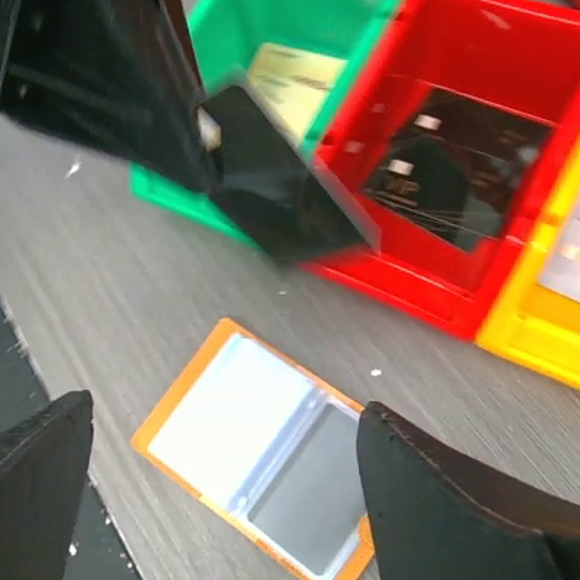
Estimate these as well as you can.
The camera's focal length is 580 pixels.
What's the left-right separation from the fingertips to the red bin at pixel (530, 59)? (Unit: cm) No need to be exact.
Right: 18 centimeters

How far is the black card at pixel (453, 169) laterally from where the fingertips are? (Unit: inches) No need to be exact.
Right: 6 inches

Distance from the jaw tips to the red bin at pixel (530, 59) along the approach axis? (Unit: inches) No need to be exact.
10 inches

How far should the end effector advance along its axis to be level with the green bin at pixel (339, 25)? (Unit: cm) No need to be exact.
34 centimeters

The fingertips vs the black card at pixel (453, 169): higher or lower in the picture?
Lower

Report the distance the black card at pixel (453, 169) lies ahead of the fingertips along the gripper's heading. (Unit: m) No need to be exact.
0.24 meters

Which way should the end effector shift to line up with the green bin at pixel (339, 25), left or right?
Right

